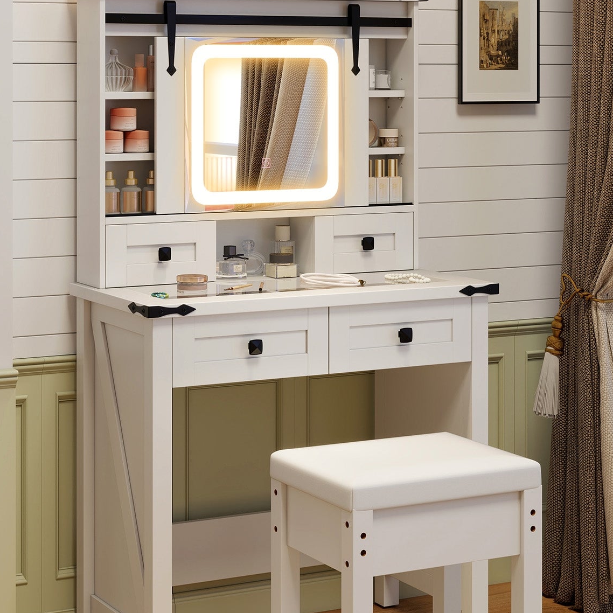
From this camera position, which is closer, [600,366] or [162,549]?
[162,549]

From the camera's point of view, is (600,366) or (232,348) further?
(600,366)

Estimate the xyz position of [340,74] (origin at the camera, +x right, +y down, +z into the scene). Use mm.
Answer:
(87, -603, 3233)

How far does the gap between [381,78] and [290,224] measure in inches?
18.0

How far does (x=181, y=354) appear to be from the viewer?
278 cm

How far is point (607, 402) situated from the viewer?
3.36m

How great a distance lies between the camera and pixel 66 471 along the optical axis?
317cm

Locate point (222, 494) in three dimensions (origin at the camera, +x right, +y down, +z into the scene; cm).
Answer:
(-23, 51, 336)

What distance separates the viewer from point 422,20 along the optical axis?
3.47m

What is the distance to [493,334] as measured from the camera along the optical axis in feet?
11.9

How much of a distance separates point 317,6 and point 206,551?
1.45 meters

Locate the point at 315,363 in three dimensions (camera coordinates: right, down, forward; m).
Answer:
(0.02, 0.14, 2.94)

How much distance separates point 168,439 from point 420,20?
1.43 m

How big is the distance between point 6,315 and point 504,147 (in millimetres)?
1528

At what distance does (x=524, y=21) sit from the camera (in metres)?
3.58

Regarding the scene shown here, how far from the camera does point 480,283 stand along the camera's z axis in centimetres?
311

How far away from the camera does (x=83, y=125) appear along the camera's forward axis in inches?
120

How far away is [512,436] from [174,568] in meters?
1.11

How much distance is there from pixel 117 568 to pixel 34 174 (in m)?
0.99

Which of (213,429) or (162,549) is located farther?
(213,429)

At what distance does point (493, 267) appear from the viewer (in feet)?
11.9
